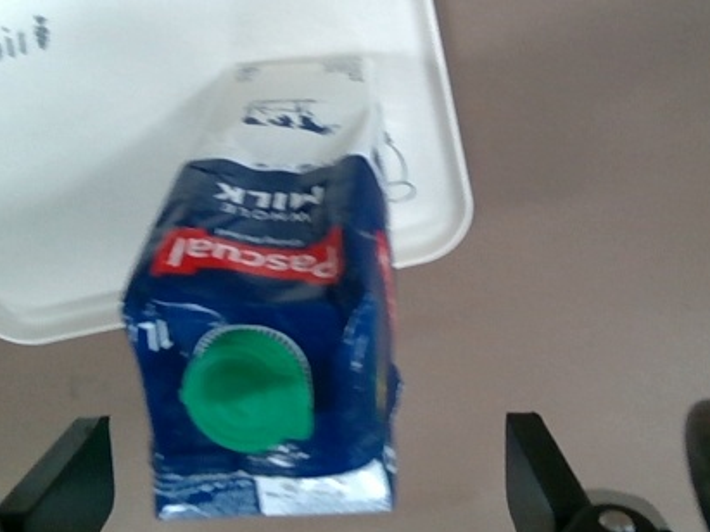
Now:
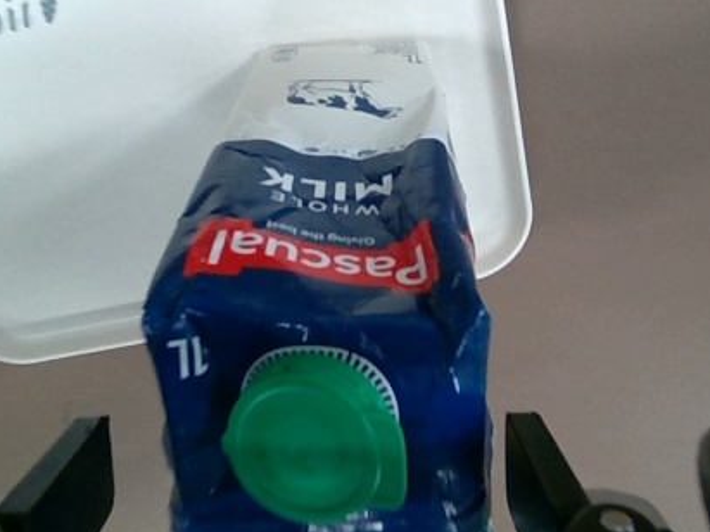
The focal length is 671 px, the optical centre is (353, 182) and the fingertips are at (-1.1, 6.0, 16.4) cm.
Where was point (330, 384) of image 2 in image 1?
[257, 353]
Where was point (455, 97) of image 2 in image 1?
[399, 104]
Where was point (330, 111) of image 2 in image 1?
[278, 130]
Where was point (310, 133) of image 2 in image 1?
[259, 151]
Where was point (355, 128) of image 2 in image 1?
[297, 145]
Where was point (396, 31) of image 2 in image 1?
[345, 49]
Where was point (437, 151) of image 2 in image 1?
[359, 166]
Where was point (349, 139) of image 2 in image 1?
[292, 154]
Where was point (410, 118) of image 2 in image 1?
[344, 134]
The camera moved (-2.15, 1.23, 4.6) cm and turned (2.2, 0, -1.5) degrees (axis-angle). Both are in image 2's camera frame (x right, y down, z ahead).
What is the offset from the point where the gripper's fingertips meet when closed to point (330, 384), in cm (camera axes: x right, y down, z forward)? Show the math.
In image 1: (257, 353)
Lens distortion: small
With the camera's turn undone = (257, 353) rotated by (-2.2, 0, 1.5) degrees = (251, 378)
Disparity in x = 251 - 330 = -79 px
Pixels from centre = 251 - 353 = -102 px
Depth = (focal length * move right - pixels from centre * move ahead) / disparity = (671 * (-2.15) - (-102) * 4.6) / (-79) = (-1442.65 - (-469.2)) / (-79) = -973.45 / (-79) = 12.3 cm
Right of the camera = (x - centre x) * depth / focal length = (330 - 353) * 12.3 / 671 = -0.4 cm
Down from the camera = (y - centre y) * depth / focal length = (384 - 182) * 12.3 / 671 = 3.7 cm
From the fingertips = (right, down, depth) - fingertips = (-0.4, 3.7, 12.3) - (-1.1, 6.0, 16.4) = (0.7, -2.3, -4.1) cm
Would closing now pinch that exact spot? no
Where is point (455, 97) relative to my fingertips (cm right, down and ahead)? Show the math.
In image 1: (399, 104)
Lens distortion: small
With the camera's turn undone = (399, 104) rotated by (-2.2, 0, 1.5) degrees = (401, 131)
Disparity in x = 401 - 455 = -54 px
Pixels from centre = 401 - 353 = 48 px
Depth = (focal length * move right - pixels from centre * move ahead) / disparity = (671 * (-2.15) - 48 * 4.6) / (-54) = (-1442.65 - 220.8) / (-54) = -1663.45 / (-54) = 30.8 cm
Right of the camera = (x - centre x) * depth / focal length = (455 - 353) * 30.8 / 671 = 4.7 cm
Down from the camera = (y - centre y) * depth / focal length = (97 - 182) * 30.8 / 671 = -3.9 cm
From the fingertips = (right, down, depth) - fingertips = (4.7, -3.9, 30.8) - (-1.1, 6.0, 16.4) = (5.8, -9.9, 14.4) cm
Would closing now pinch that exact spot? no
